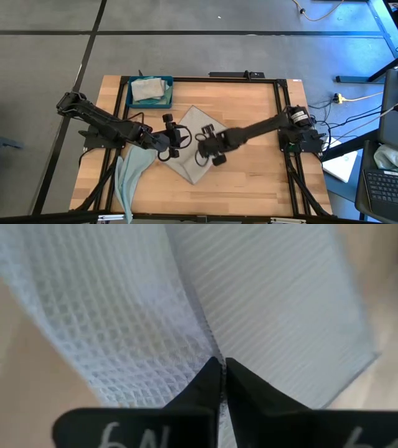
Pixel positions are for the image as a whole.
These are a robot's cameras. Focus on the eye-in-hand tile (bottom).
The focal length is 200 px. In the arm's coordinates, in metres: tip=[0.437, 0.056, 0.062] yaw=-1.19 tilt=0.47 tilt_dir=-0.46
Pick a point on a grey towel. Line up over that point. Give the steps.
Grey towel: pixel (208, 348)
Where the gripper would land: (185, 354)
Offset right in the picture ≈ 0.021 m
Offset up in the picture ≈ 0.004 m
Picture right, in the arm's axes = (cos(yaw), sin(yaw)) = (cos(-1.19), sin(-1.19)) = (0.372, -0.928)
Picture up, in the arm's axes = (-sin(yaw), cos(yaw)) = (0.928, 0.372)
Move = offset right × picture right + offset up × picture up = 0.021 × (0.372, -0.928) + 0.004 × (0.928, 0.372) = (0.012, -0.018) m
New position = tip + move = (0.437, 0.056) + (0.012, -0.018) = (0.449, 0.038) m
Distance to move = √(0.012² + (-0.018)²) = 0.022 m
Lined up before moving (within 0.02 m)? 0.022 ≥ 0.02, so no
